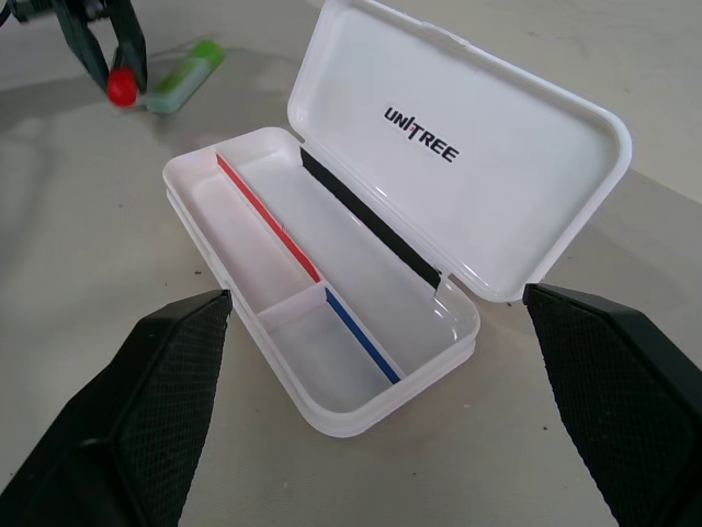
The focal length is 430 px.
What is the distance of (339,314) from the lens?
7.83 inches

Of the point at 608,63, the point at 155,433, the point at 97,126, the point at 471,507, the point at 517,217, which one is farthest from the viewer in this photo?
the point at 608,63

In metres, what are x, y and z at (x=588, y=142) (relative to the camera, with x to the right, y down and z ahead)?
(0.091, -0.046, 0.160)

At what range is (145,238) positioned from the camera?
237 millimetres

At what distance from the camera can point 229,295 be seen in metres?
0.104

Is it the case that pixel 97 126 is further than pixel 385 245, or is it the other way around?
pixel 97 126

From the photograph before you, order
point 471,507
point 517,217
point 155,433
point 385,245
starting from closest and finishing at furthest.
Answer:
point 155,433 → point 471,507 → point 517,217 → point 385,245

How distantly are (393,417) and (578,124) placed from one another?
13.4 centimetres

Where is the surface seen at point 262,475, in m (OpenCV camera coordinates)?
(-0.030, 0.076, 0.152)

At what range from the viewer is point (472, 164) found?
0.193 metres

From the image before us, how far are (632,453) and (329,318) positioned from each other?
0.144 metres

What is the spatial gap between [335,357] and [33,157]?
0.843 ft

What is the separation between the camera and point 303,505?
0.482 feet

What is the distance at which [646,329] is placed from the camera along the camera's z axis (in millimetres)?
70

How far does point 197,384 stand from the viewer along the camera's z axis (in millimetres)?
81

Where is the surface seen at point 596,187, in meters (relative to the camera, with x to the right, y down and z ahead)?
(0.093, -0.028, 0.158)

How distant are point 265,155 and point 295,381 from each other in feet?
0.549

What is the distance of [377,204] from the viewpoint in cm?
22.8

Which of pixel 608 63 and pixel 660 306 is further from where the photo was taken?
pixel 608 63

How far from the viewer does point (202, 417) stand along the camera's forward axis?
0.083 m

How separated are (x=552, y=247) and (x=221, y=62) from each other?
337mm

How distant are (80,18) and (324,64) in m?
0.154

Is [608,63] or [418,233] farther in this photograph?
[608,63]
